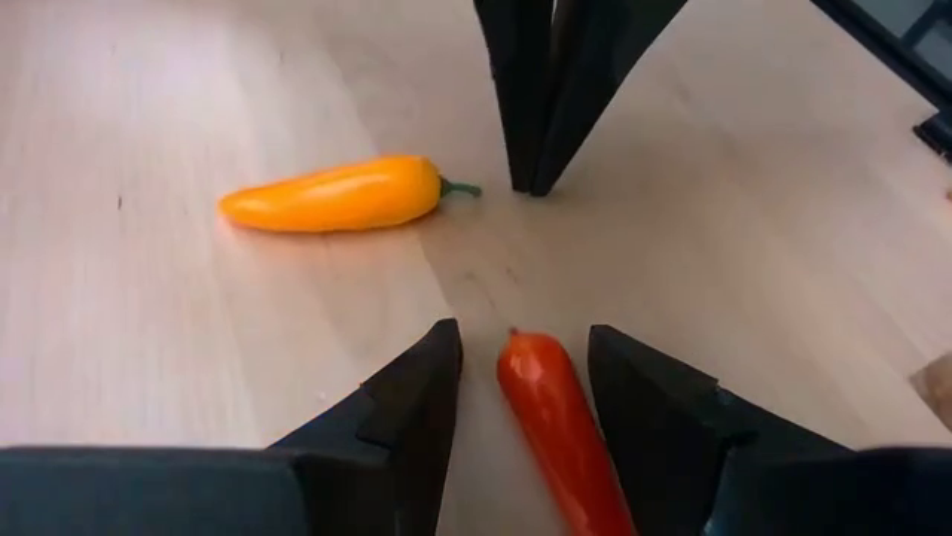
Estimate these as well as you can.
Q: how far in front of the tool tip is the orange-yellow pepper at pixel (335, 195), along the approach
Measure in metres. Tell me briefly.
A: Still 0.015 meters.
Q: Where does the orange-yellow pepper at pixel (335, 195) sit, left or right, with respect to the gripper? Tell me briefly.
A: It's left for the orange-yellow pepper at pixel (335, 195).
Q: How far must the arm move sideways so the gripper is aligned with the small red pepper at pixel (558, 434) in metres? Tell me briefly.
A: Something like 0.006 meters to the right.
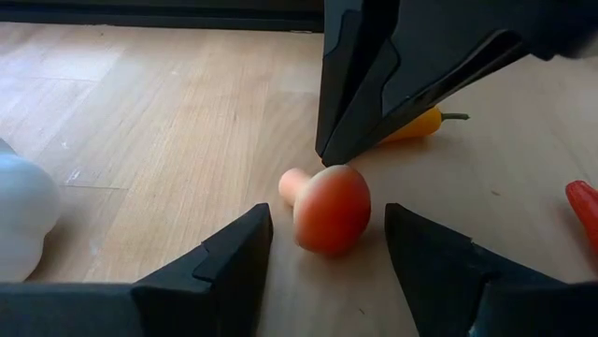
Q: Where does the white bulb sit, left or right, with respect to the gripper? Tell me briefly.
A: It's left for the white bulb.
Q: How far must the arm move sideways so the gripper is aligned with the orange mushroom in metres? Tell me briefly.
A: Something like 0.002 meters to the left.
